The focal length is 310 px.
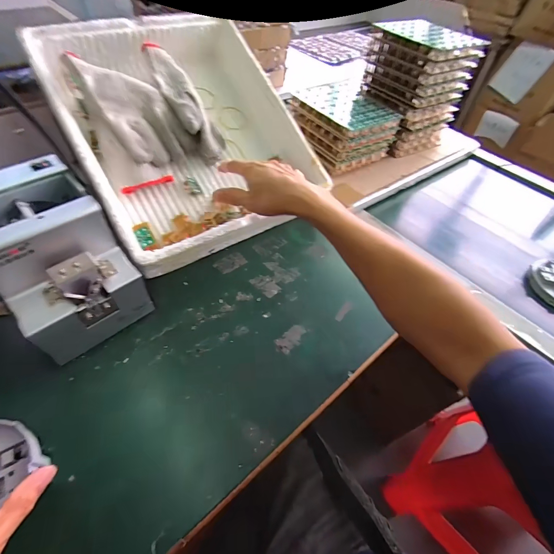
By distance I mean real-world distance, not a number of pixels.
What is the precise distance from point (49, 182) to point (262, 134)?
0.355 meters

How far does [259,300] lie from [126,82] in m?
0.362

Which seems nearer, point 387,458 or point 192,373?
point 192,373

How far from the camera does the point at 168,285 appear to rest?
44.9 cm

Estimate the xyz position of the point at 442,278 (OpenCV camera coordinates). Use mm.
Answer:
(146, 1, 274)

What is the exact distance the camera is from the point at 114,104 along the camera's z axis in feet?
1.444

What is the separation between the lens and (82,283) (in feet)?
1.092

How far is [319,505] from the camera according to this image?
1.528 feet

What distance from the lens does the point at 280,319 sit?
16.93 inches

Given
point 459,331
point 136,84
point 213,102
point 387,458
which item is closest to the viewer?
point 459,331

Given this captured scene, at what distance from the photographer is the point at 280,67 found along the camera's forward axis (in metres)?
0.837

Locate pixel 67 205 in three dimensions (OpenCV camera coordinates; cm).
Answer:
(-22.0, -7.5, 32.7)

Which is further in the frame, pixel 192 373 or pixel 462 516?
pixel 462 516

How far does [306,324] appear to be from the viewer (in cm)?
43.0

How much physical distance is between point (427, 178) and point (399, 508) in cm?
90.0

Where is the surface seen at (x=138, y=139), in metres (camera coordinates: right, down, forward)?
(-0.201, -0.199, 0.452)

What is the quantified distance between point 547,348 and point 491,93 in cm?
205.9

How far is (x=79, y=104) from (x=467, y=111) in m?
2.281

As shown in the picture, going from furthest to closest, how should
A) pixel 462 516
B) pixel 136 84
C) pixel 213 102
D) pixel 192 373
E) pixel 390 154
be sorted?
pixel 462 516 → pixel 390 154 → pixel 213 102 → pixel 136 84 → pixel 192 373

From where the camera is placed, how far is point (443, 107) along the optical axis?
65.7 cm

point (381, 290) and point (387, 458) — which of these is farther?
point (387, 458)

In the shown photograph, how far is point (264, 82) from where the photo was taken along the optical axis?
1.761ft

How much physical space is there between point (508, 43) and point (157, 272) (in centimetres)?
230.3
